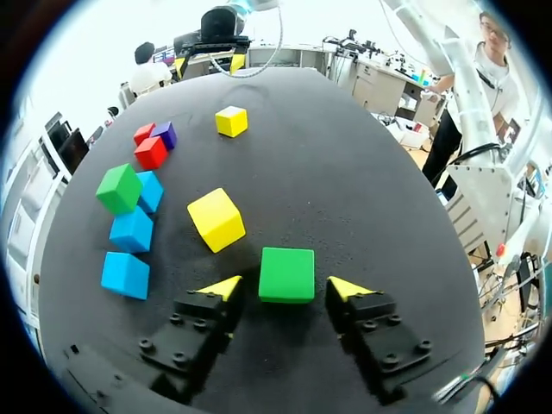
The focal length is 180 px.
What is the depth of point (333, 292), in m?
0.094
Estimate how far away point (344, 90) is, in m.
0.372
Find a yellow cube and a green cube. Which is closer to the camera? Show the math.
Yellow cube: pixel (216, 216), depth ≈ 11.4 cm
Green cube: pixel (286, 282), depth ≈ 9.4 cm
Compare the depths: 9.4 < 11.4
Answer: green cube
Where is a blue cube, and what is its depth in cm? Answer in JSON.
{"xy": [133, 228], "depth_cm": 10.6}
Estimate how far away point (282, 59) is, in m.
1.912
